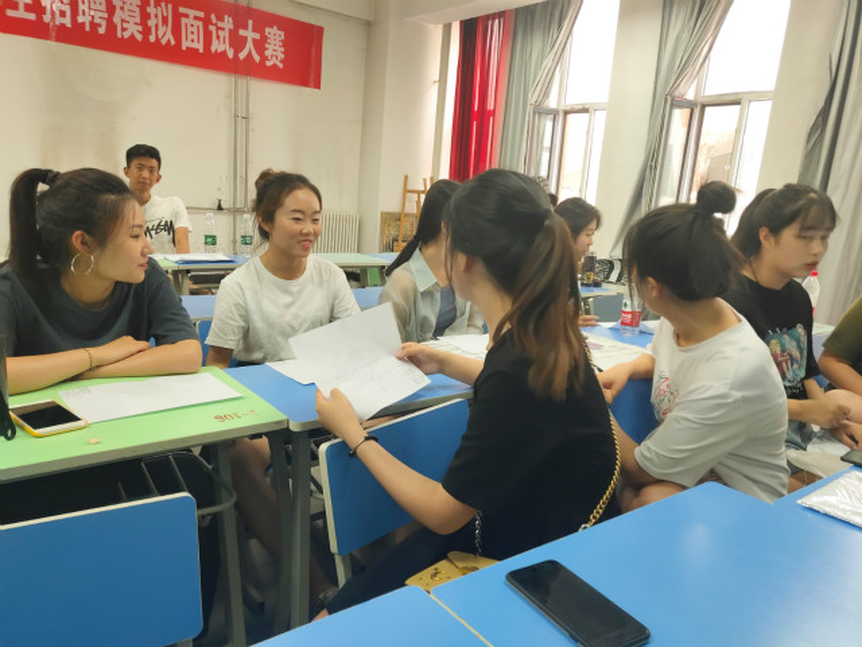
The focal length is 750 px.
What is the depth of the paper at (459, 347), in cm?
208.8
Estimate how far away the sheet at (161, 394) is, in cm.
148.7
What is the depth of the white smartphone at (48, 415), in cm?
131.7
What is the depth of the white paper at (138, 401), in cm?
148.7
